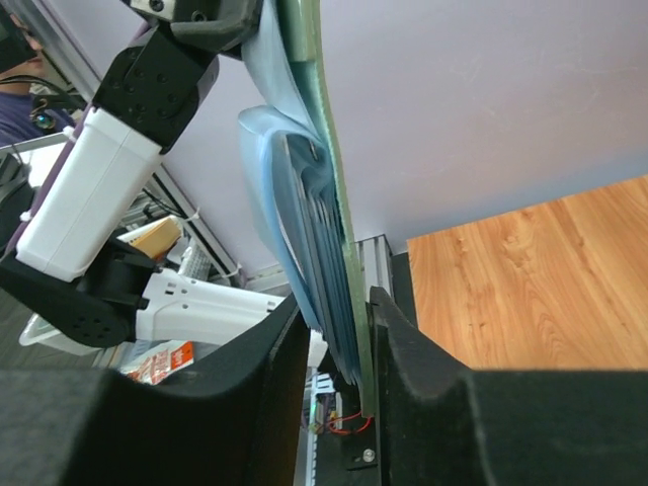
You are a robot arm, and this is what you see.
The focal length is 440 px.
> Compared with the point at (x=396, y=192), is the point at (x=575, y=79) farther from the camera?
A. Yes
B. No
B.
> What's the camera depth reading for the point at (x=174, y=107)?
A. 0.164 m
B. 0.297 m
B.
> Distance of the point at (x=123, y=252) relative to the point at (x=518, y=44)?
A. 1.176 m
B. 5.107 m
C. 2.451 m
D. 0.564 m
D.
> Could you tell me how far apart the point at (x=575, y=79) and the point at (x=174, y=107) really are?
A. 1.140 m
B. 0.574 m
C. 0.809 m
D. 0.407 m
B.
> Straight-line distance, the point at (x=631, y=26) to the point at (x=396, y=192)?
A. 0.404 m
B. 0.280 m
A.
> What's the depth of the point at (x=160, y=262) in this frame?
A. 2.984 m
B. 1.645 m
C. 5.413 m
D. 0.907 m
D.
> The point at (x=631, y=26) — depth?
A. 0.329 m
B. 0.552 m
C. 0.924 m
B.
